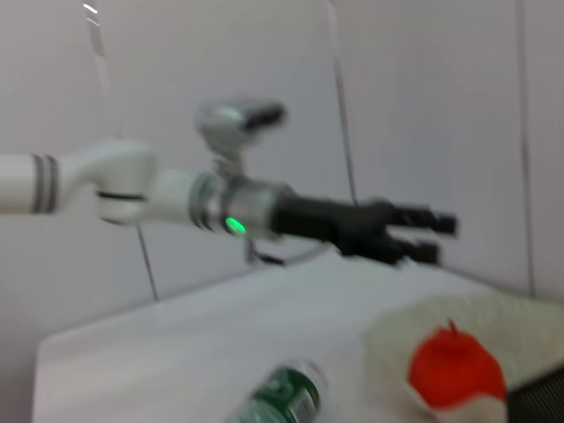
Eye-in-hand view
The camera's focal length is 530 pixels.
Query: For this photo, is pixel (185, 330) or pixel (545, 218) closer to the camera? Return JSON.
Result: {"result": "pixel (545, 218)"}
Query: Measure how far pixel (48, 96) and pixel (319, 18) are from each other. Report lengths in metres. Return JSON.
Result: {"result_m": 0.467}
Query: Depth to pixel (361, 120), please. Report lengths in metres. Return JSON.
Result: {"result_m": 0.948}
